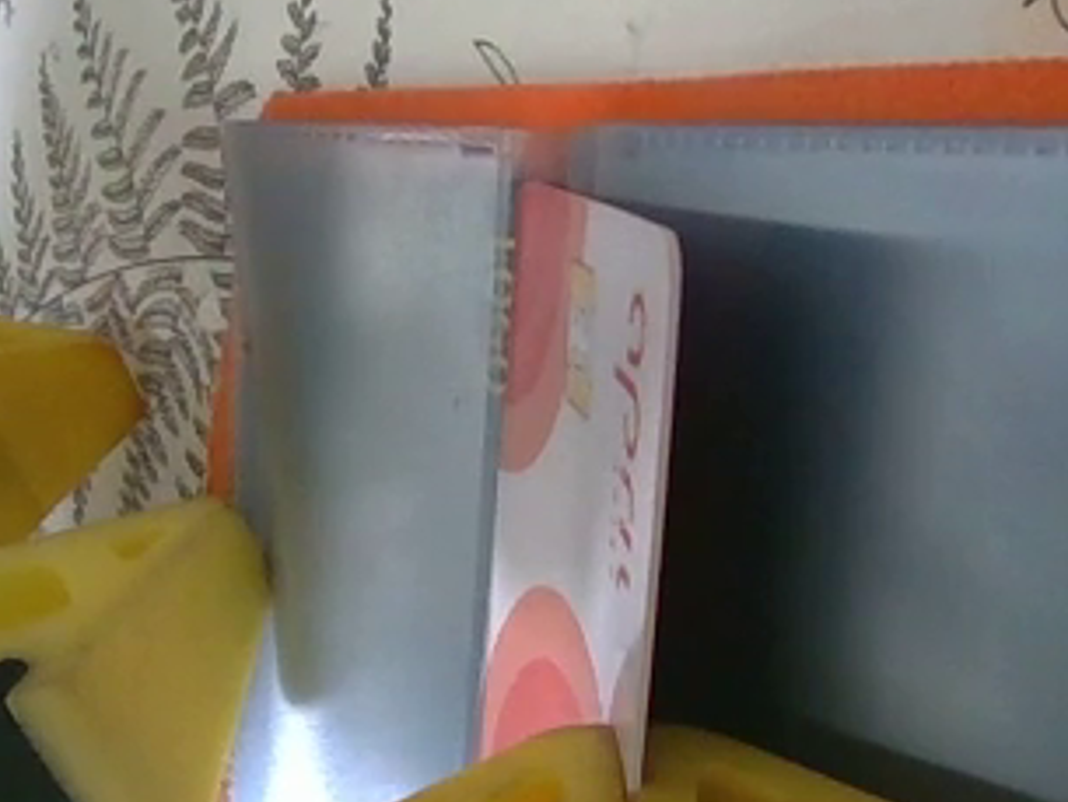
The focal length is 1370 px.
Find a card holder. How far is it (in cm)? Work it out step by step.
Pixel: (992, 358)
Opposite edges: (931, 762), (937, 132)
Size in the image = sqrt((937 - 931)**2 + (762 - 132)**2) = 630 px
Actual size ~ 4.0 cm
Depth = focal length * actual size / size in the image = 1370 * 4.0 / 630 = 8.7 cm
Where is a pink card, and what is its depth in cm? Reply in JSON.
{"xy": [593, 271], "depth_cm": 10.1}
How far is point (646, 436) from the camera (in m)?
0.088
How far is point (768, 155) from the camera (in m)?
0.098
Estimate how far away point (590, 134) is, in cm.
11.6
